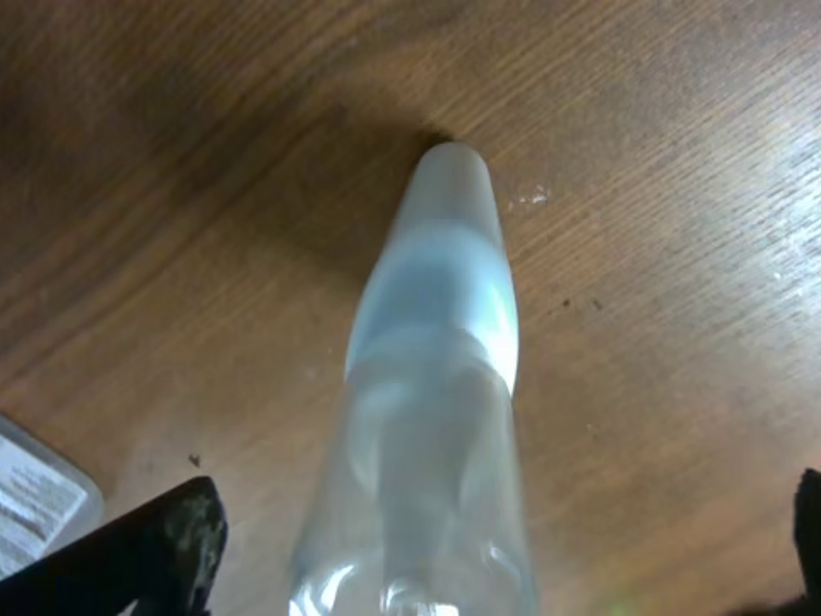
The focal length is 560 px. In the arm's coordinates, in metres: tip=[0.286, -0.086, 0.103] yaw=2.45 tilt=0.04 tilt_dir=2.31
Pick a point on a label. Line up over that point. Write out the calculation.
Label: pixel (11, 497)
Going straight down, the gripper lands at: (476, 270)
Gap right in the picture ≈ -0.168 m
Gap up in the picture ≈ -0.074 m
Picture right, in the arm's axes = (cos(yaw), sin(yaw)) = (cos(2.45), sin(2.45)) = (-0.770, 0.638)
Picture up, in the arm's axes = (-sin(yaw), cos(yaw)) = (-0.638, -0.770)
Move = gap right × picture right + gap up × picture up = -0.168 × (-0.770, 0.638) + (-0.074) × (-0.638, -0.770) = (0.177, -0.050) m
Goal = tip + move = (0.286, -0.086) + (0.177, -0.050) = (0.463, -0.136) m
Length of the move = √(0.177² + (-0.050)²) = 0.184 m
Lined up to begin with (within 0.02 m)? 0.184 ≥ 0.02, so no
